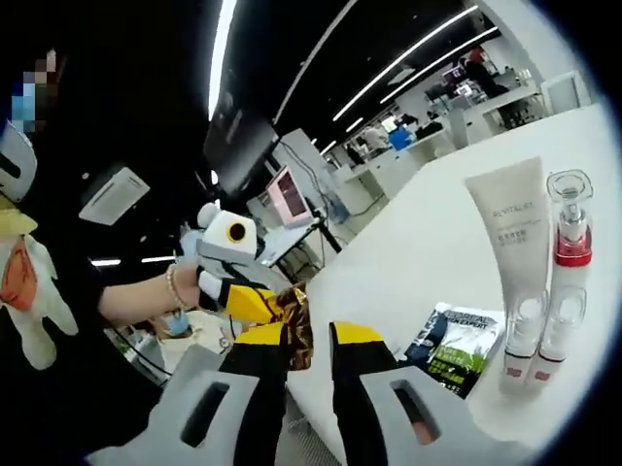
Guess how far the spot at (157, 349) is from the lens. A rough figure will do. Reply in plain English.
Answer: It's roughly 54cm from the lens.
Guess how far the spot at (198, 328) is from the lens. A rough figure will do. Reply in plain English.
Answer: It's roughly 68cm from the lens.
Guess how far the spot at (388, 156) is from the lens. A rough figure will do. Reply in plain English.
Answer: It's roughly 262cm from the lens.
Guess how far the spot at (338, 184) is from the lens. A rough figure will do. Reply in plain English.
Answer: It's roughly 374cm from the lens.
